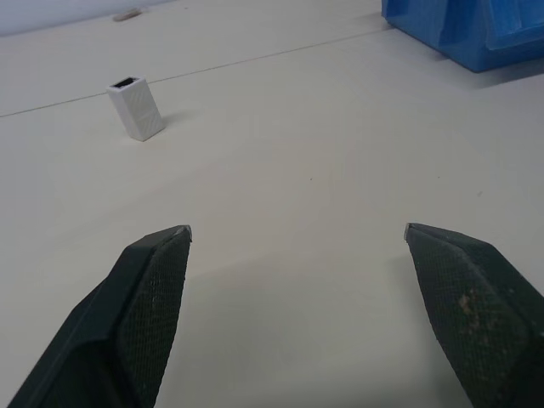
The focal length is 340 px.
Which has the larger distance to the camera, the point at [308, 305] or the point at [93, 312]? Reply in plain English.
That's the point at [308, 305].
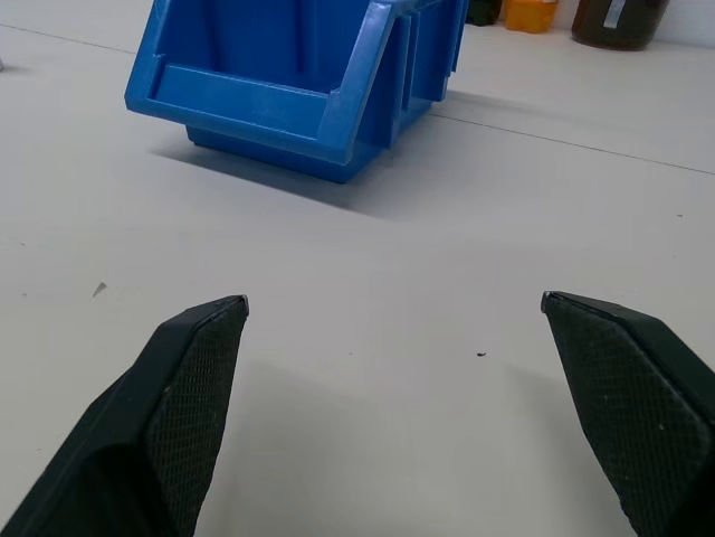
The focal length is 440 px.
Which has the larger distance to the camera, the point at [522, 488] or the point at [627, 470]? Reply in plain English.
That's the point at [522, 488].
